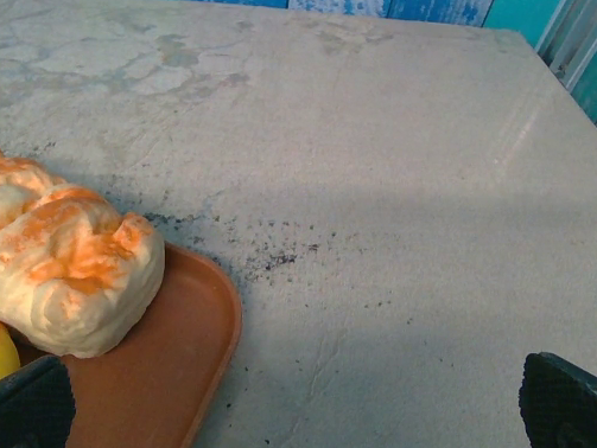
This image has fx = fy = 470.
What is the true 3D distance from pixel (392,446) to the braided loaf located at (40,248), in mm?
142 millimeters
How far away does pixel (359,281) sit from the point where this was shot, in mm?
220 millimeters
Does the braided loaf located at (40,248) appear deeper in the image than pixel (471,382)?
No
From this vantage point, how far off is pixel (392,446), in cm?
17.2 centimeters
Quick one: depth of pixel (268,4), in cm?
41.6 centimeters
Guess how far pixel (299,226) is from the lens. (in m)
0.237 meters
